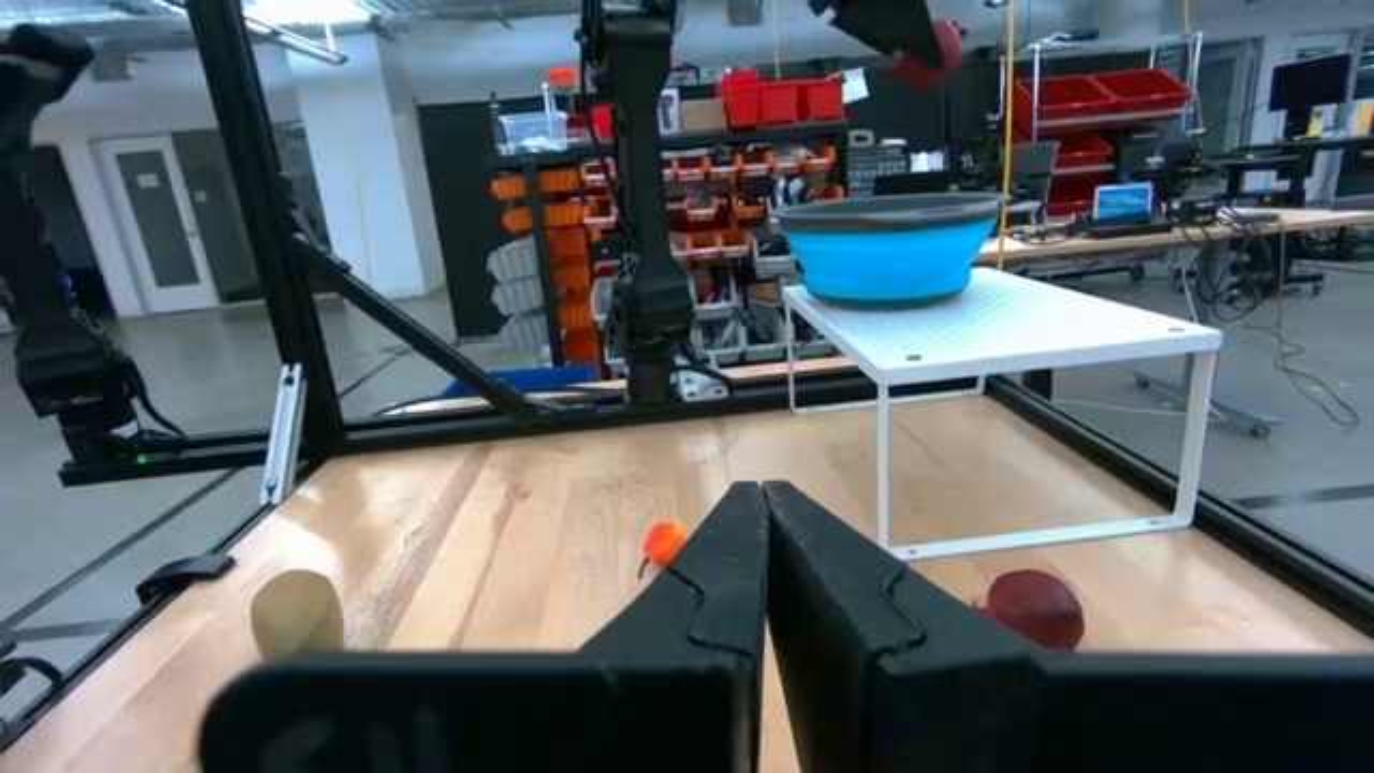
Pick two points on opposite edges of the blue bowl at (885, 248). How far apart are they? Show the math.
Physical span: about 14.9 cm
Edge pixels: (796, 257), (985, 242)
Span in pixels = sqrt((985 - 796)^2 + (257 - 242)^2) = 190 px
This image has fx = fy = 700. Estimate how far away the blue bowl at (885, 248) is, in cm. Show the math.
Depth = focal length * physical span / span in pixels = 700 * 14.9 / 190 = 54.9 cm
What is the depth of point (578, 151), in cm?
252.4
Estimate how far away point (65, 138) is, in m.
4.50
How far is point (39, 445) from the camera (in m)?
3.53
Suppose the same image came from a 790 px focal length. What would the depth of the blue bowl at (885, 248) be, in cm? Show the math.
Depth = focal length * physical span / span in pixels = 790 * 14.9 / 190 = 62.0 cm
